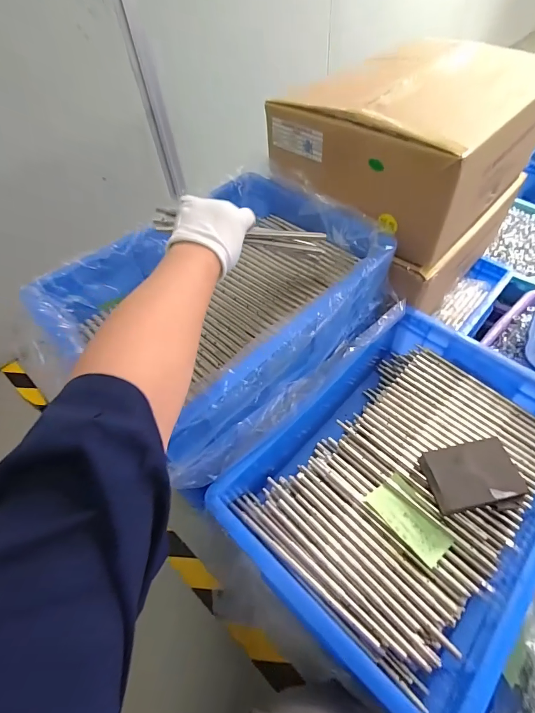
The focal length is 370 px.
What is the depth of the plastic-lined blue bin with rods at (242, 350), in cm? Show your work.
Opposite edges: (48, 399), (296, 188)
Real size ≈ 44.3 cm
Size in pixels = √((296 − 48)² + (399 − 188)²) = 326 px
Distance from the camera = focal length × real size / size in pixels = 370 × 44.3 / 326 = 50.3 cm
